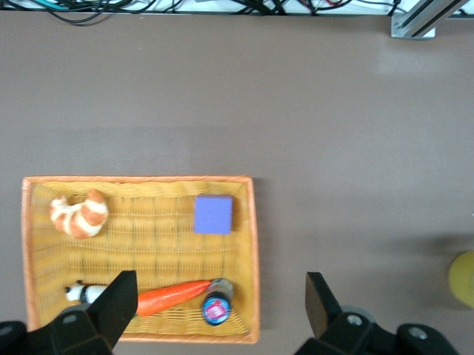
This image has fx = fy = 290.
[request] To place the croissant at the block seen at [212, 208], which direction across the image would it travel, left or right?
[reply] right
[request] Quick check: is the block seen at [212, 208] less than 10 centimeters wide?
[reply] Yes.
